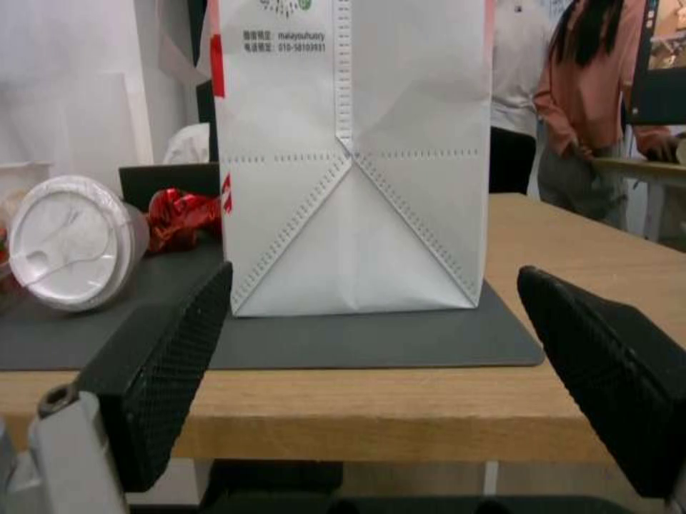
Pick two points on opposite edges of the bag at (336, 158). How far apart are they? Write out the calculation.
Actual size ≈ 19.0 cm
Opposite edges: (220, 158), (487, 158)
Apparent size = 487 − 220 = 267 px
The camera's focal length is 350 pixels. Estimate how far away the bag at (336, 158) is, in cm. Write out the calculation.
Depth = focal length × actual size ÷ apparent size = 350 × 19.0 ÷ 267 = 24.9 cm
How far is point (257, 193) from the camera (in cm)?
25.5
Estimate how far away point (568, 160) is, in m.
1.604
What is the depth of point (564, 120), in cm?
158.0
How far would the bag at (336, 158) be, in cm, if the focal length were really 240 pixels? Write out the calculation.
Depth = focal length × actual size ÷ apparent size = 240 × 19.0 ÷ 267 = 17.1 cm
